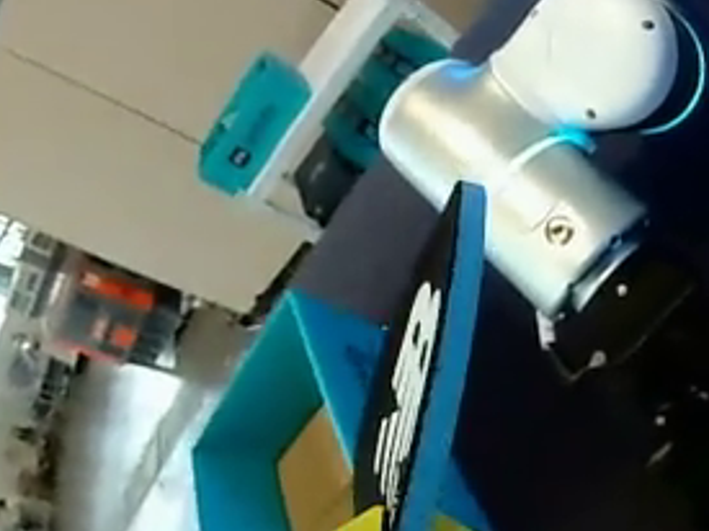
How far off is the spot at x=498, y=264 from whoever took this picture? Approx. 33 centimeters
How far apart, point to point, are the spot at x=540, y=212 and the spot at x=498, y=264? Approx. 5 centimeters
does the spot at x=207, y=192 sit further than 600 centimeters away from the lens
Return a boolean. False
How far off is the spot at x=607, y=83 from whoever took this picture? Approx. 28 centimeters
